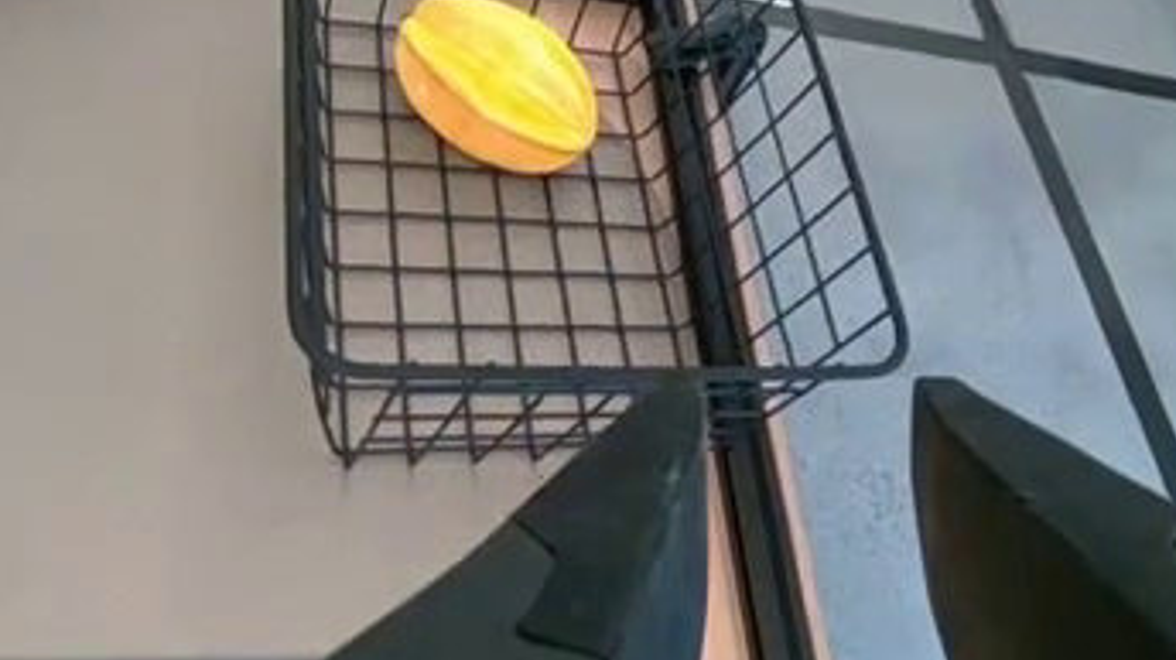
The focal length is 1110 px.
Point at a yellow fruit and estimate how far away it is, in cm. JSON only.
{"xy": [497, 90], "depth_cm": 50.8}
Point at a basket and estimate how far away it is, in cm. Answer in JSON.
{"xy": [507, 299], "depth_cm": 50.3}
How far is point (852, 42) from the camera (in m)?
2.040
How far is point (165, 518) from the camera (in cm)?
39.4
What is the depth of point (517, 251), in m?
0.521
